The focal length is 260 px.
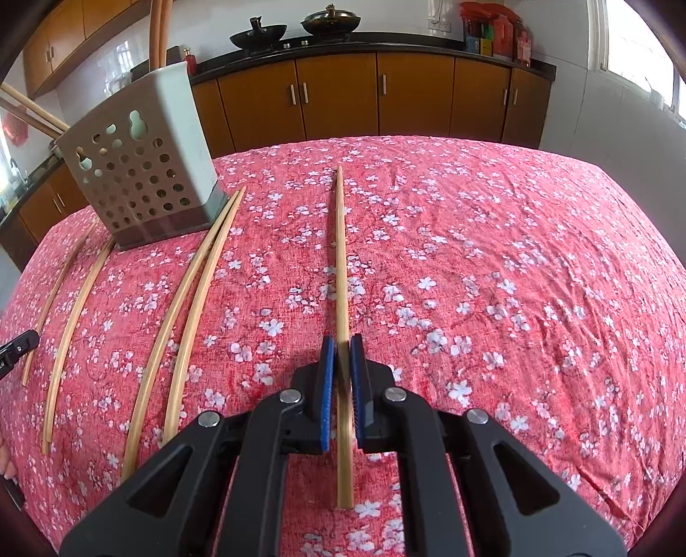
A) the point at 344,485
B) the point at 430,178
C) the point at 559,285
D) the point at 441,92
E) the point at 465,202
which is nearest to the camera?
the point at 344,485

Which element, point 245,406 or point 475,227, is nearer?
point 245,406

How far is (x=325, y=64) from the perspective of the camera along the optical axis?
3.037 feet

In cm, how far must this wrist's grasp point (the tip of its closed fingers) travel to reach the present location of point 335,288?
4.2

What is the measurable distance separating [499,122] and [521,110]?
0.197 meters

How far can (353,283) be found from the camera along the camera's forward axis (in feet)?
0.519

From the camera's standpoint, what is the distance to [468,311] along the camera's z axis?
5.47 inches

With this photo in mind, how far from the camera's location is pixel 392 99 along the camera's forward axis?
109.3 cm

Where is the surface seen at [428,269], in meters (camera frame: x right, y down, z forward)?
(0.054, -0.006, 0.161)

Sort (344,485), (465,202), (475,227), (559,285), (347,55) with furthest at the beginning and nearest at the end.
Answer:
1. (347,55)
2. (465,202)
3. (475,227)
4. (559,285)
5. (344,485)

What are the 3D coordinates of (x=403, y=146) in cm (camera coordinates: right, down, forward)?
(7.4, -16.1, 29.0)

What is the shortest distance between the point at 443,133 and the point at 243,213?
1.444 meters

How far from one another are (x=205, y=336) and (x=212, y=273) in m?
0.050

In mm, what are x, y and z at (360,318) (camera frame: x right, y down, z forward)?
(10, 21, 142)

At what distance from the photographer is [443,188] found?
225mm

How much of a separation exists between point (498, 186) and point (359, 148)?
16.4 cm

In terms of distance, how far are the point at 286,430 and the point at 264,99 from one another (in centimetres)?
136.2

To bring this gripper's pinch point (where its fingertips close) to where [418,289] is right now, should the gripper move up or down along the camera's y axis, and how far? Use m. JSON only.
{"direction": "up", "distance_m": 0.030}

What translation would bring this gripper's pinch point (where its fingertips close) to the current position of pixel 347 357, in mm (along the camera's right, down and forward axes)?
(1, 0, -13)

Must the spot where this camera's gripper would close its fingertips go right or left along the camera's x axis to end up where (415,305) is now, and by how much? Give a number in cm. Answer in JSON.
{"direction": "right", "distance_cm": 4.0}

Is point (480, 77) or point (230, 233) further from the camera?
point (480, 77)

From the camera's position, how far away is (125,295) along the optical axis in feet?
0.539

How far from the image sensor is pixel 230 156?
311 mm

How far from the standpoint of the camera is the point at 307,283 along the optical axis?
161mm

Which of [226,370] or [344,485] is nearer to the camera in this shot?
[344,485]

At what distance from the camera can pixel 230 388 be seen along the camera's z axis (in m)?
0.119

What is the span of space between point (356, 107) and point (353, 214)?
121.8cm
